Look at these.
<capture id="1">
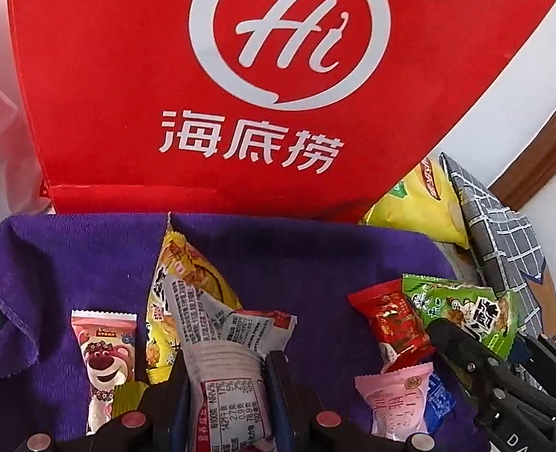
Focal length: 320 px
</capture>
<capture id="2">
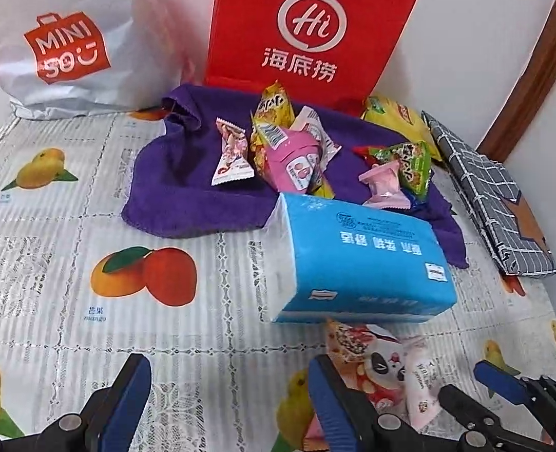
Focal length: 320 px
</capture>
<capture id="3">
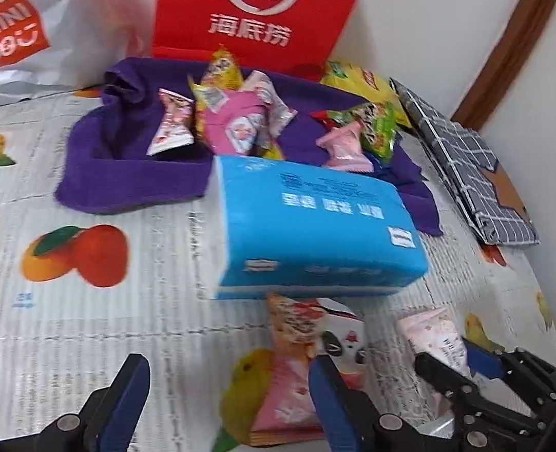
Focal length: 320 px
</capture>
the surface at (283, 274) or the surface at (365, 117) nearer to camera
Out of the surface at (283, 274) and the surface at (365, 117), closest to the camera is the surface at (283, 274).
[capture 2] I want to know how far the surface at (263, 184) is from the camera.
Seen from the camera, the surface at (263, 184) lies at a depth of 30.3 centimetres.
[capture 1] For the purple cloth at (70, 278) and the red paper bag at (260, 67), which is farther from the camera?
Of the two, the purple cloth at (70, 278) and the red paper bag at (260, 67), the farther is the purple cloth.
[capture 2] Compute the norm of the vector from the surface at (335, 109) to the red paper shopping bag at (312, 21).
Measured point to point, the surface at (335, 109) and the red paper shopping bag at (312, 21) are 13.5 centimetres apart.
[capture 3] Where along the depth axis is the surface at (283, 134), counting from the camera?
From where the picture was taken, the surface at (283, 134) is about 34.9 centimetres away.
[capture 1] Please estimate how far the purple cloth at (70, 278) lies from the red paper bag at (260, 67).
The actual distance between the purple cloth at (70, 278) and the red paper bag at (260, 67) is close to 15.7 centimetres.
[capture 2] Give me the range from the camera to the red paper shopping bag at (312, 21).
The camera sees the red paper shopping bag at (312, 21) at a depth of 32.9 centimetres.
